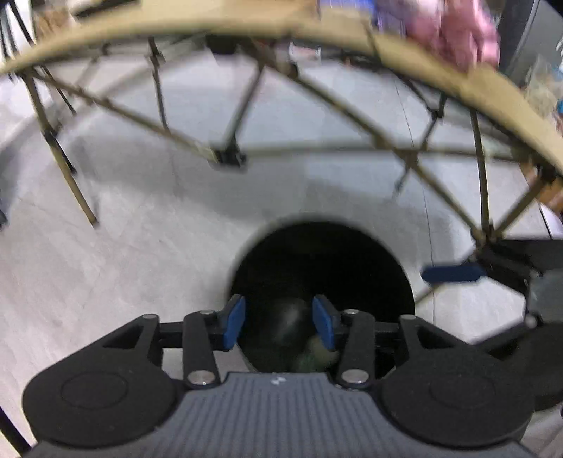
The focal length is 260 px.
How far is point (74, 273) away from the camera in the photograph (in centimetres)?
51.5

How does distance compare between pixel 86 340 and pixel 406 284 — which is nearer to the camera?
pixel 406 284

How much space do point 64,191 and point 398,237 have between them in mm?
1049

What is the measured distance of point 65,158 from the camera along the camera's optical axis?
2.121ft

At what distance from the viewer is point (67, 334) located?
17.06 inches

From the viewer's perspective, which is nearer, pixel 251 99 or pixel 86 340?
pixel 251 99

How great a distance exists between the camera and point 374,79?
1.307 m

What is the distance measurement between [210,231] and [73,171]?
1.927 feet

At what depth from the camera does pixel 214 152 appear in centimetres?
31.7

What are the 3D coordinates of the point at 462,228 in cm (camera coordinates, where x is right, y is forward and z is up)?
(63.3, 74.2, 2.8)

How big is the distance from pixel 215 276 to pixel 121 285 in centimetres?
23.1

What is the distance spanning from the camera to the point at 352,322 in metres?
0.097

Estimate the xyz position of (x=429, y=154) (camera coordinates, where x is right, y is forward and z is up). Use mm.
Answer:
(166, 245, 90)

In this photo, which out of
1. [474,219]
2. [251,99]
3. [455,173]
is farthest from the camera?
[455,173]

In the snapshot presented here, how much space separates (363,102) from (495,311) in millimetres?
1040

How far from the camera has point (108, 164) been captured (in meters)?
0.719

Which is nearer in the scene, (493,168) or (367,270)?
(367,270)

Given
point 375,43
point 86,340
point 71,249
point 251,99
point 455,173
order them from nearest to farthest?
point 375,43 → point 251,99 → point 86,340 → point 71,249 → point 455,173

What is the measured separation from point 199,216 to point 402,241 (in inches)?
21.84

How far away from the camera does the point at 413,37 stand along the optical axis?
0.180m

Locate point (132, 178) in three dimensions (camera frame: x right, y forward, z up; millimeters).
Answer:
(-443, 695, 173)

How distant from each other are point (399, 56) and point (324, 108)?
3.176ft

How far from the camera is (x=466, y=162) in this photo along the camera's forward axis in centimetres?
97.0
